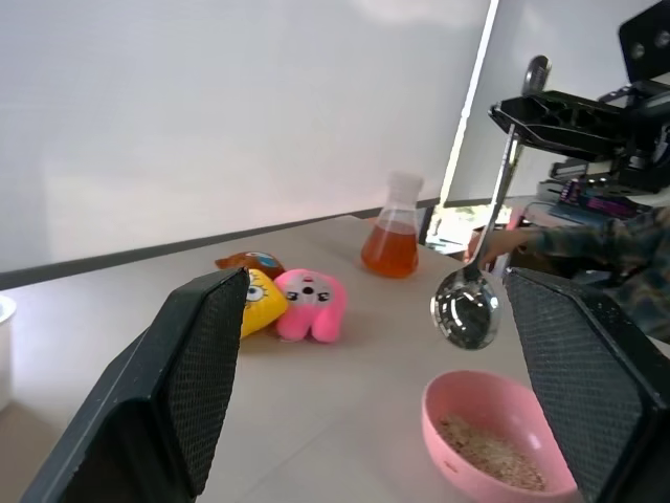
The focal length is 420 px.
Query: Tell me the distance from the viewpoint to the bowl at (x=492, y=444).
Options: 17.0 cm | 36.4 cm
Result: 36.4 cm
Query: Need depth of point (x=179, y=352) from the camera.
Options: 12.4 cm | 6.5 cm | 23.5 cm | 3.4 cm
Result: 6.5 cm
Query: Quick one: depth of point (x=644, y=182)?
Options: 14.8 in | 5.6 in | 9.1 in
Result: 9.1 in
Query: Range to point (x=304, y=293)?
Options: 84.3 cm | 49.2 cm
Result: 49.2 cm
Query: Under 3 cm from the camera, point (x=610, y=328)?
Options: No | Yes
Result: No
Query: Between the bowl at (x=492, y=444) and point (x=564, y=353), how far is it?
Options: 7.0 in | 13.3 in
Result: 13.3 in
